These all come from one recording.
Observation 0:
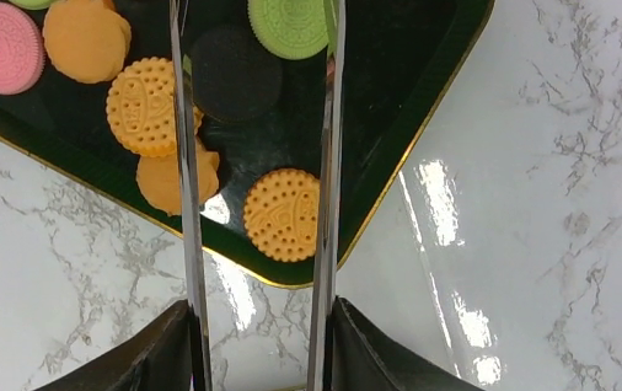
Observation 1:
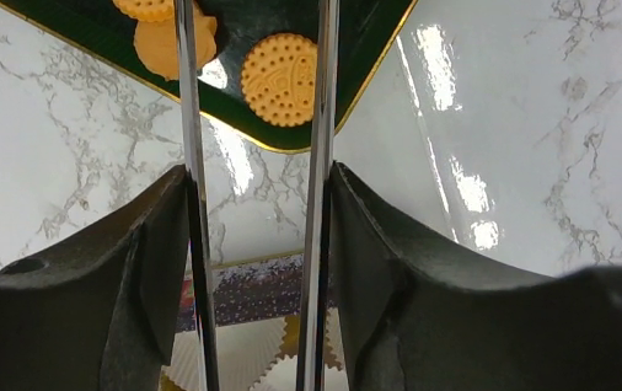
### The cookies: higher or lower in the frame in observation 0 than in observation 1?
lower

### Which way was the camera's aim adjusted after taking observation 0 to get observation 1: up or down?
down

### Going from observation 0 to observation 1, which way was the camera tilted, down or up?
down

